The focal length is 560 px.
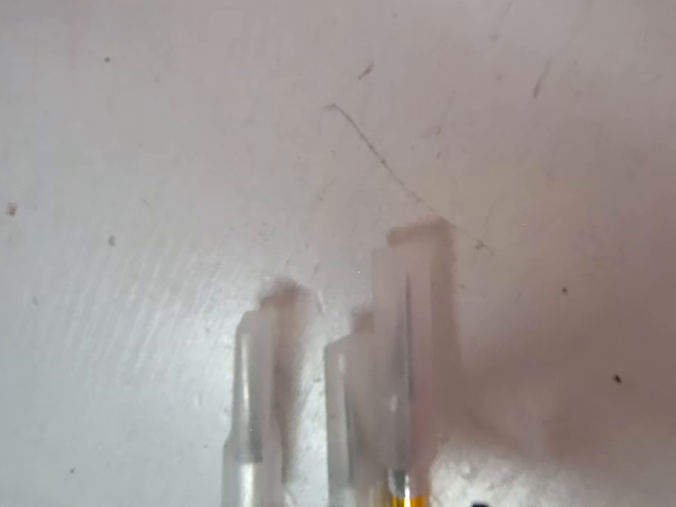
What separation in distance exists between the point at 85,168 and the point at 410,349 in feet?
0.27

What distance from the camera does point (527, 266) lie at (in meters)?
0.11

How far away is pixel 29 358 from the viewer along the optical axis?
14.5cm

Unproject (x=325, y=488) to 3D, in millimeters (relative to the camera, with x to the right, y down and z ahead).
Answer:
(-2, 49, 130)

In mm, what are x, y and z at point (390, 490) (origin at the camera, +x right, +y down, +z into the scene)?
(12, 47, 122)

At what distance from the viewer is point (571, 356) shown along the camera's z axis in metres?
0.11

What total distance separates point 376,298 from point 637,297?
0.05m

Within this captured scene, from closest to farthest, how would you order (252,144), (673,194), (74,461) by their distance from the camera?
(673,194), (252,144), (74,461)

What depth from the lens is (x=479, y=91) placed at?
0.10 metres

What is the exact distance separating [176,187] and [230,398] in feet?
0.15

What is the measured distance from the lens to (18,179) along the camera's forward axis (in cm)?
13.7

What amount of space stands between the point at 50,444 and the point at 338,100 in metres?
0.10

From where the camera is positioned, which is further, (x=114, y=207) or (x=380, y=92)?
(x=114, y=207)

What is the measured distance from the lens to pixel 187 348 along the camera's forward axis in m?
0.13

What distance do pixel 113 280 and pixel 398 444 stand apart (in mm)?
73

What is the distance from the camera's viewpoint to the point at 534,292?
109mm

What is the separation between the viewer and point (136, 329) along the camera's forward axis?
13.6cm

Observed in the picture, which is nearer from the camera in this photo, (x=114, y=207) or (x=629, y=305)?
(x=629, y=305)

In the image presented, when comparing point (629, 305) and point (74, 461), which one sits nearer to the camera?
point (629, 305)

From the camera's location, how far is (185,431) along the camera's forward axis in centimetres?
13.7

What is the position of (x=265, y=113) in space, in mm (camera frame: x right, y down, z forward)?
(-14, -28, 118)

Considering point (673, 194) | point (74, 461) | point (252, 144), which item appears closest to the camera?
point (673, 194)
